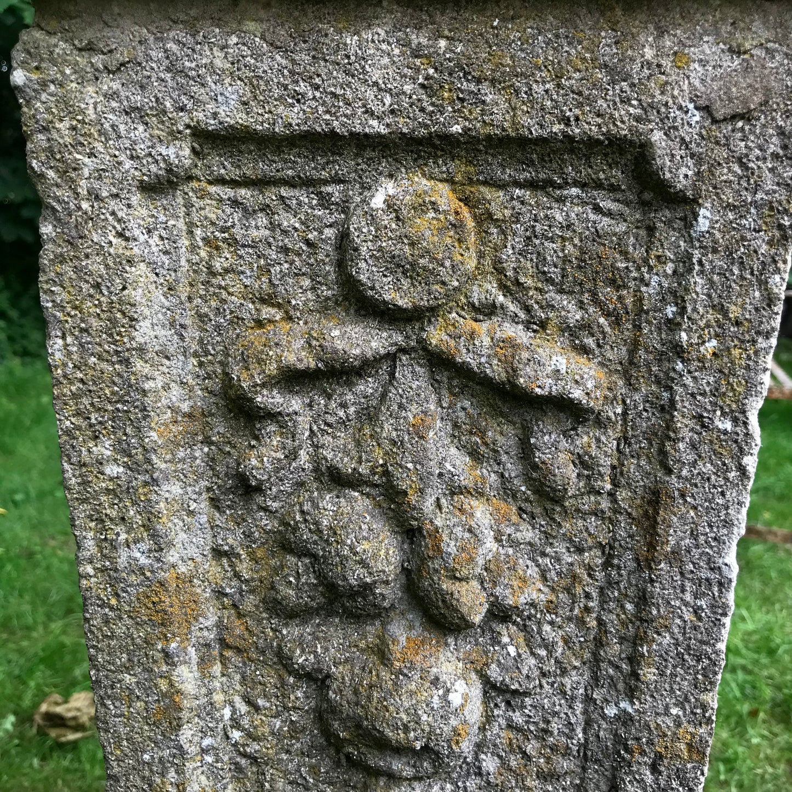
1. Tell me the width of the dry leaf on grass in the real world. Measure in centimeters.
Around 7 cm, I'd say.
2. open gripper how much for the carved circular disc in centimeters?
I'd estimate 10 cm.
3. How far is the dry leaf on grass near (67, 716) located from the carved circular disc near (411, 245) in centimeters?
It comes to 78 cm.
